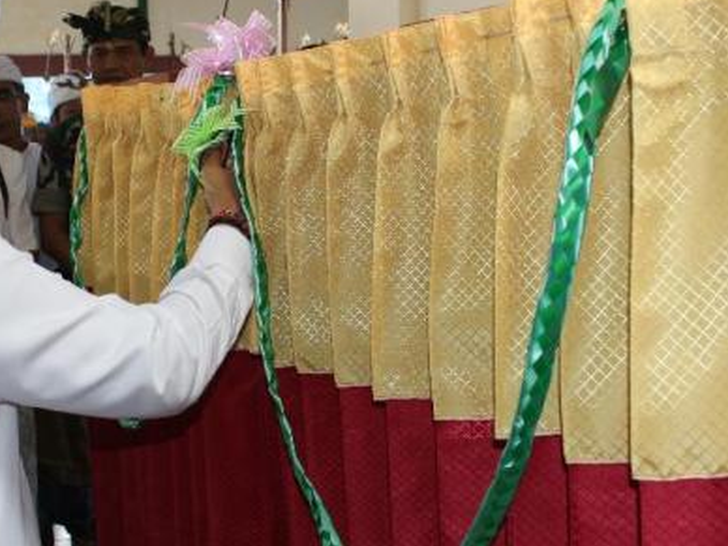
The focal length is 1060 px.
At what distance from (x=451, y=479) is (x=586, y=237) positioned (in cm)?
32

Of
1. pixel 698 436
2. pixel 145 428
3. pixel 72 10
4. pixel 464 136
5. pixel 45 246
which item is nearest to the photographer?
pixel 698 436

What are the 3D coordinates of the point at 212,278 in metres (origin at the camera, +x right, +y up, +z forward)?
(-0.20, -0.01, 1.39)

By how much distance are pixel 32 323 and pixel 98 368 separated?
3.6 inches

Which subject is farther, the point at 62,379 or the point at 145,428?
the point at 145,428

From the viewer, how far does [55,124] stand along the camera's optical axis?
3535 millimetres

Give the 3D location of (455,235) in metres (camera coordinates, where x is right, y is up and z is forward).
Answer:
(0.10, 0.04, 1.15)

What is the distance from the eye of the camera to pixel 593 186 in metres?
0.99

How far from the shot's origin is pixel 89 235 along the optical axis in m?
2.20

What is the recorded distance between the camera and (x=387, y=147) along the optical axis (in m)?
1.24

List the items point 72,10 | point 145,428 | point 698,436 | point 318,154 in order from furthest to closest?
point 72,10
point 145,428
point 318,154
point 698,436

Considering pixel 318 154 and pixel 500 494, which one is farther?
pixel 318 154

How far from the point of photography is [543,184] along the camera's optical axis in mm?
1040

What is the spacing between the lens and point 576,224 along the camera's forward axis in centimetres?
92

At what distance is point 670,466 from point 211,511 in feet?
3.22

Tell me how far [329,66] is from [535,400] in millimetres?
589

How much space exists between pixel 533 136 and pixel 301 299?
0.51 meters

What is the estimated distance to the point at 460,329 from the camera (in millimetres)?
1155

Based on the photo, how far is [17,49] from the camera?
10.6m

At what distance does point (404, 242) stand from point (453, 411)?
209mm

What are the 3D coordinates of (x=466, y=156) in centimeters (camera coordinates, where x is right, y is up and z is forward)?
(11, 12, 113)

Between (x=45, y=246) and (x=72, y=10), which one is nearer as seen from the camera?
(x=45, y=246)

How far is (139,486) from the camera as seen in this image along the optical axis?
2121mm
